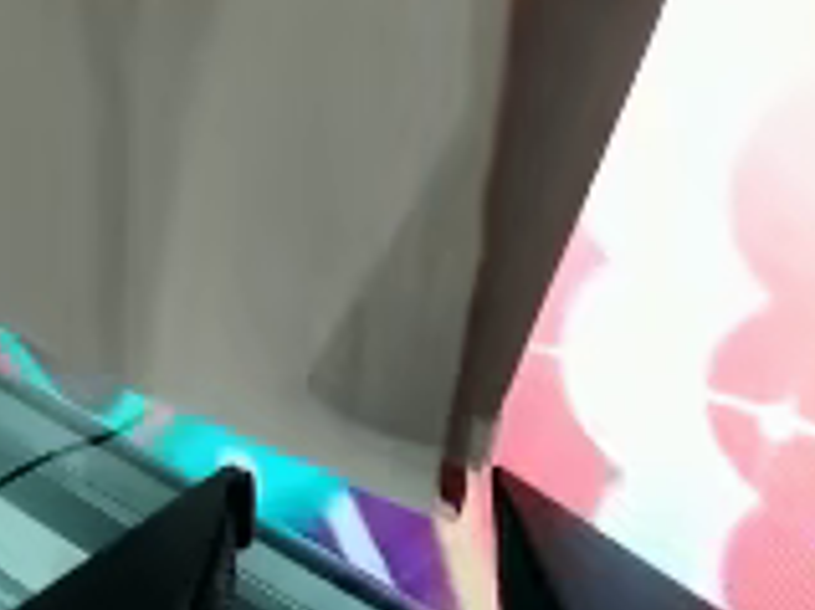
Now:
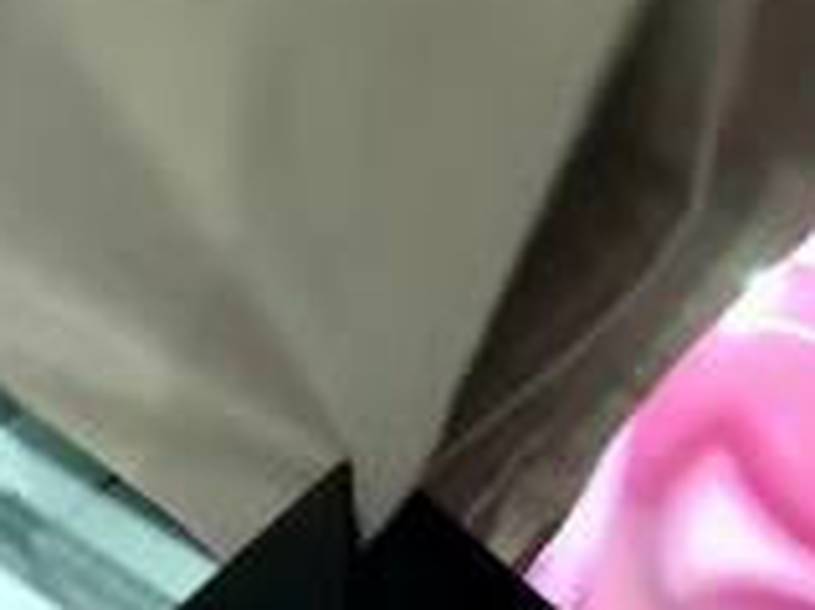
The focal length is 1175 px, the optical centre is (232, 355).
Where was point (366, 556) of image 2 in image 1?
on the gripper
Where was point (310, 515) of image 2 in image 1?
on the gripper
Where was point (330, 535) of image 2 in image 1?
on the gripper
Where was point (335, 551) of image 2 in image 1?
on the gripper
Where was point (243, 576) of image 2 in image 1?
on the gripper
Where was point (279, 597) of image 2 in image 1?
on the gripper
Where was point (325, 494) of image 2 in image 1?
on the gripper
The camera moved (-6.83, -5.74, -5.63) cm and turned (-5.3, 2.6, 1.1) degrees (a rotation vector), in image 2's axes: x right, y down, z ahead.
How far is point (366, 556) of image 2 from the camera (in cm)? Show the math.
Same point in image 1: it moves with the camera, so can't triangulate
Estimated depth ≈ 14.7 cm
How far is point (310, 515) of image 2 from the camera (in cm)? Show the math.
Same point in image 1: it moves with the camera, so can't triangulate
Estimated depth ≈ 14.6 cm
